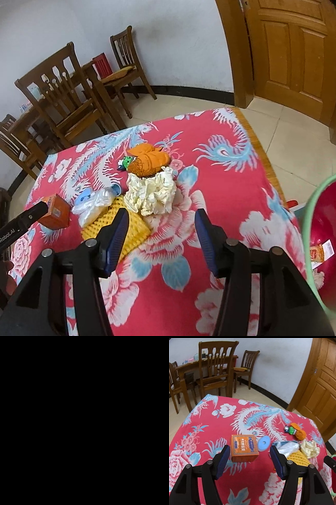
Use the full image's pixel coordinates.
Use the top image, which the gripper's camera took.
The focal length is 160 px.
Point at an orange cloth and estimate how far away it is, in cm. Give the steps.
Pixel: (150, 159)
Edge pixels: (133, 160), (171, 158)
Span in the image = sqrt((171 - 133)**2 + (160 - 158)**2) = 38 px
Physical span ~ 5.7 cm
Distance = focal length * physical span / span in the image = 160 * 5.7 / 38 = 24.0 cm
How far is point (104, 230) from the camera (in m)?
0.087
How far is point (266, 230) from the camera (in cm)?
14.0
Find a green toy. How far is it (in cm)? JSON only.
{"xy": [127, 161], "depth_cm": 25.6}
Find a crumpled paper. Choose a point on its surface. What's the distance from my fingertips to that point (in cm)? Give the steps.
Where the fingertips would meet: pixel (164, 215), depth ~ 12.9 cm
Crumpled paper: pixel (151, 194), depth ~ 17.3 cm
Forward = object depth - fingertip depth = 17.3 - 12.9 = 4.4 cm
Right of the fingertips ~ -1.3 cm
Down from the fingertips ~ -1.1 cm
Distance = sqrt(forward**2 + right**2 + down**2) = sqrt(4.4**2 + (-1.3)**2 + (-1.1)**2) = 4.7 cm
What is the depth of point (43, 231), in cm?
24.1
